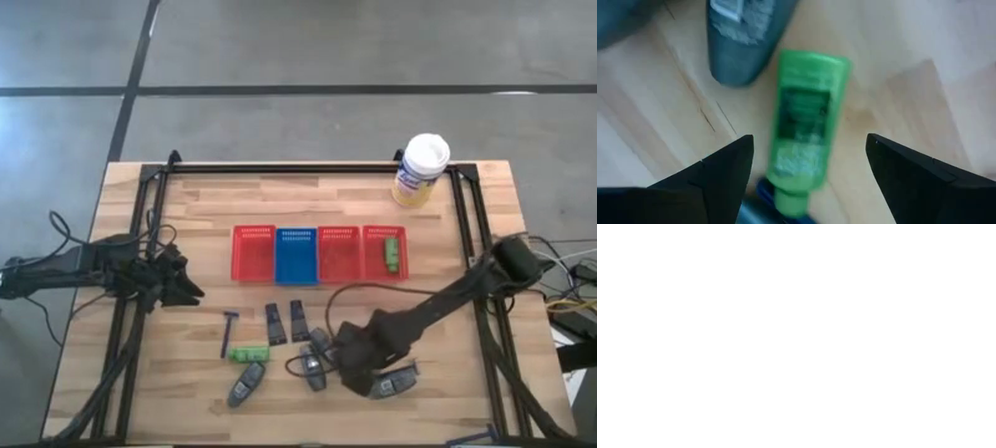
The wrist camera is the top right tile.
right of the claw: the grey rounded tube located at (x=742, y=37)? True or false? false
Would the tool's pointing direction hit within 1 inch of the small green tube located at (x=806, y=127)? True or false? true
